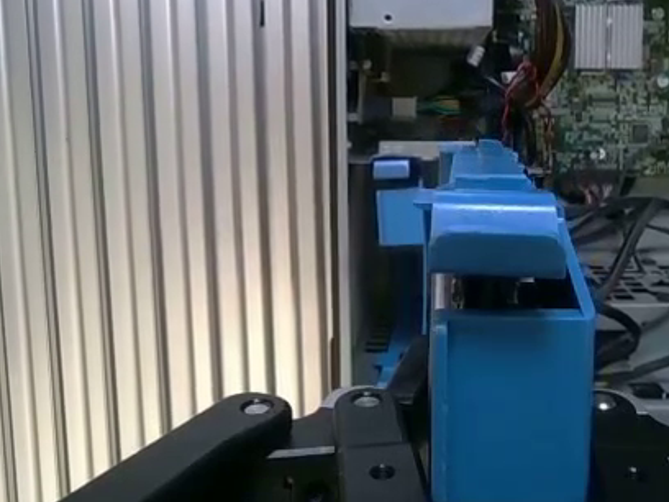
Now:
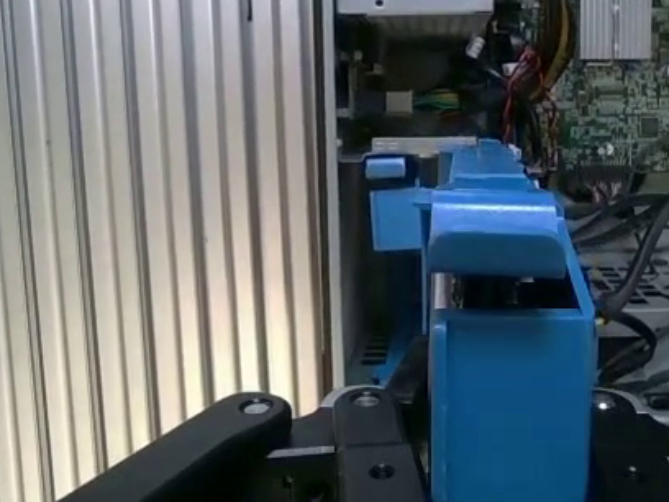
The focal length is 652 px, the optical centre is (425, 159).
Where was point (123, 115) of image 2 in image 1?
[141, 115]
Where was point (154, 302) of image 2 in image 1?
[167, 293]
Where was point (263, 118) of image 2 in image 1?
[273, 120]
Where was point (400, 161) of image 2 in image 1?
[405, 163]
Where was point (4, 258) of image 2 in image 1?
[25, 249]
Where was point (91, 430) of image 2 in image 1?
[105, 419]
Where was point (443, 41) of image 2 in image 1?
[445, 50]
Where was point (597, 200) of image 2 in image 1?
[589, 202]
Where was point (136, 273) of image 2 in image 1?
[151, 265]
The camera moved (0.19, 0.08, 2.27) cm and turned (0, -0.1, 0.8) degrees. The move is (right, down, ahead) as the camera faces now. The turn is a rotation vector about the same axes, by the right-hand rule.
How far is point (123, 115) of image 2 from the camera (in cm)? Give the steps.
Match in image 1: (141, 115)
Lens distortion: small
Without the rotation = (141, 115) rotated by (0, 0.1, -0.8) degrees = (142, 119)
Shift in x = 142 − 123 = 19 px
Pixels from centre = 142 − 425 = -283 px
Depth = (focal length × move right − pixels from centre × move ahead) ÷ shift = (652 × 0.19 − (-283) × 2.27) ÷ 19 = (123.88 − (-642.41)) ÷ 19 = 766.29 ÷ 19 = 40.3 cm
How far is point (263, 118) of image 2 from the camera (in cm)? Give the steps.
Match in image 1: (273, 120)
Lens distortion: small
Without the rotation = (273, 120) rotated by (0, 0.1, -0.8) degrees = (274, 122)
Shift in x = 274 − 263 = 11 px
Pixels from centre = 274 − 425 = -151 px
Depth = (focal length × move right − pixels from centre × move ahead) ÷ shift = (652 × 0.19 − (-151) × 2.27) ÷ 11 = (123.88 − (-342.77)) ÷ 11 = 466.65 ÷ 11 = 42.4 cm
